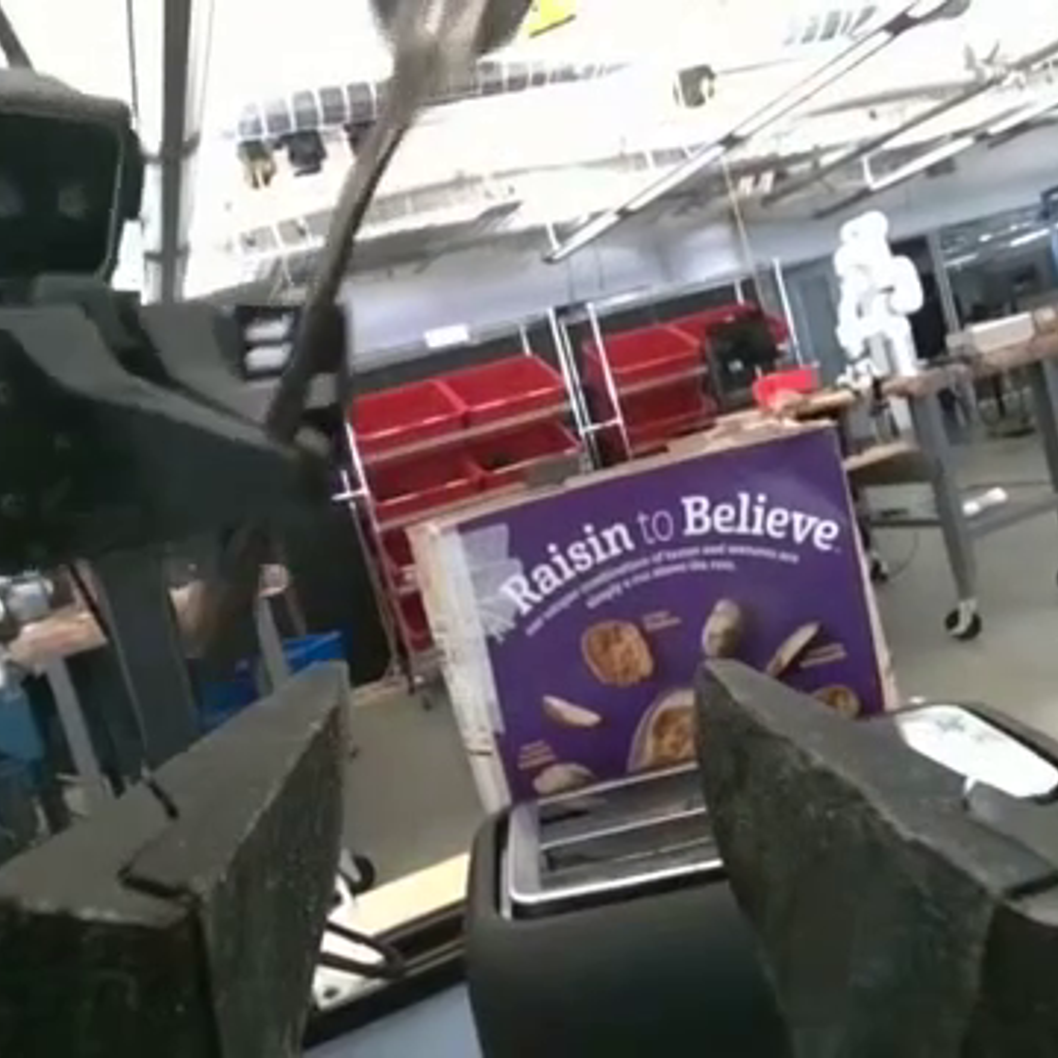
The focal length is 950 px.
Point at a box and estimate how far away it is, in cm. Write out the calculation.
Location: (621, 574)
Edge pixels: (445, 665), (861, 559)
Apparent size = √((861 − 445)² + (665 − 559)²) = 429 px
Actual size ≈ 20.5 cm
Depth = focal length × actual size / apparent size = 950 × 20.5 / 429 = 45.4 cm
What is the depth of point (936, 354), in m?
3.34
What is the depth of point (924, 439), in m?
3.26
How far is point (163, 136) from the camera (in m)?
3.17
